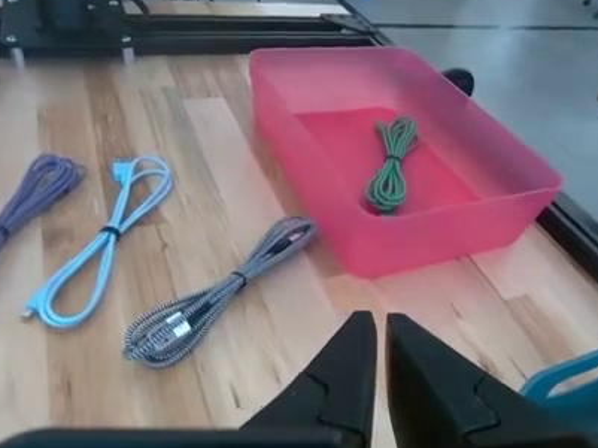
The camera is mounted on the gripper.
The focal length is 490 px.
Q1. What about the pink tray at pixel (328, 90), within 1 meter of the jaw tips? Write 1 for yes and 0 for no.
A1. 1

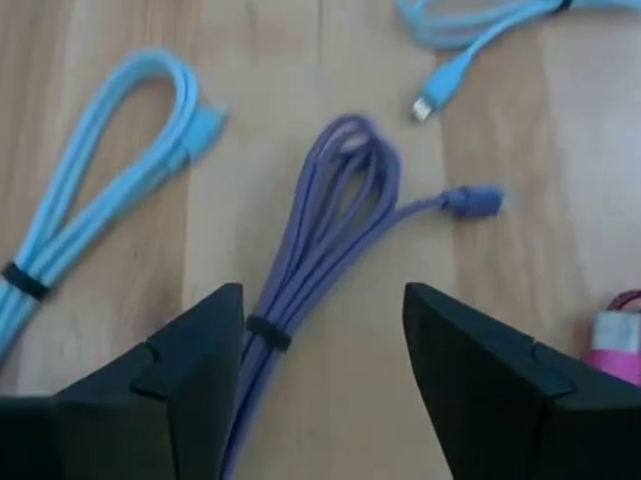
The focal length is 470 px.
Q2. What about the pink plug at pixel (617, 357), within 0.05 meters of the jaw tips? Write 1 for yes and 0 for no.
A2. 0

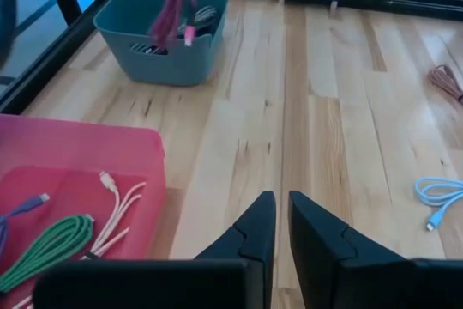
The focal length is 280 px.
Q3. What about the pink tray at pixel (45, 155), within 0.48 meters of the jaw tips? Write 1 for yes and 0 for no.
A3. 1

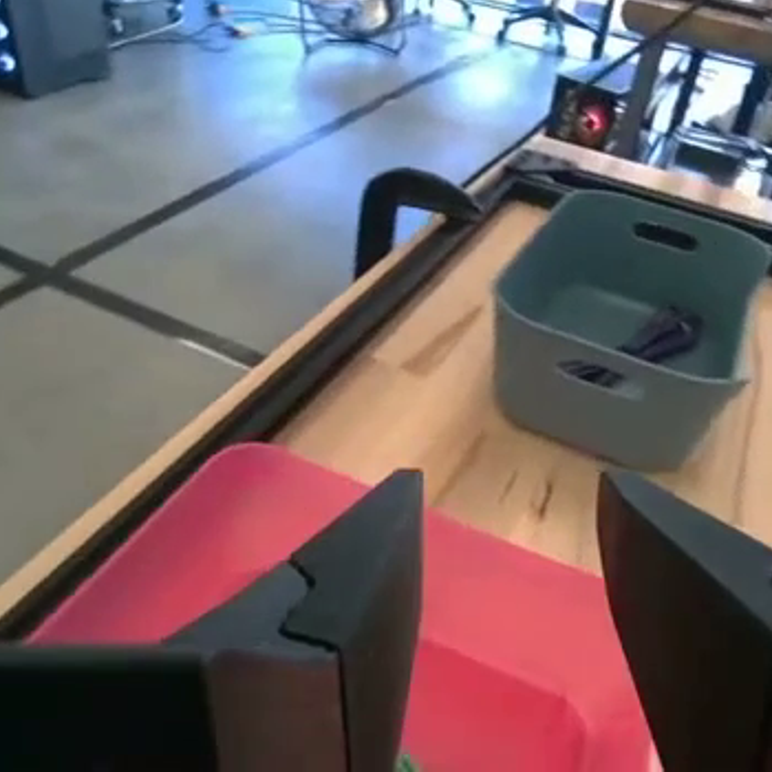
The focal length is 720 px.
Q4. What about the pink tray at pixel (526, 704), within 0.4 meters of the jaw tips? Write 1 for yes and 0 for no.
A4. 1

